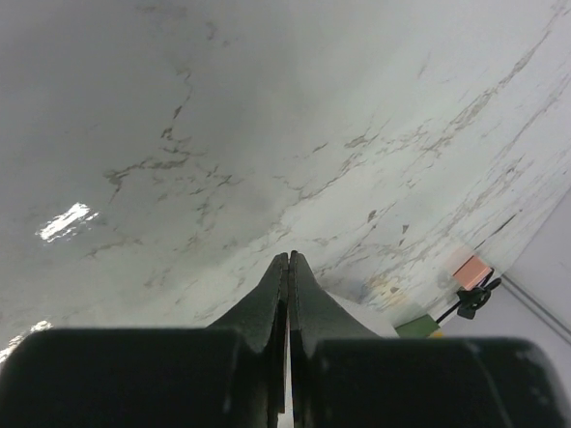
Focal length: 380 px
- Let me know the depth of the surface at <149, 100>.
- 3.8 inches
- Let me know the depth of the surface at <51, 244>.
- 4.3 inches
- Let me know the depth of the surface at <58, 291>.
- 4.8 inches
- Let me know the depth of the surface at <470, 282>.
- 20.1 inches
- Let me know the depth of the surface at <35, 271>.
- 4.4 inches
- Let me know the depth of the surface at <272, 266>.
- 4.9 inches
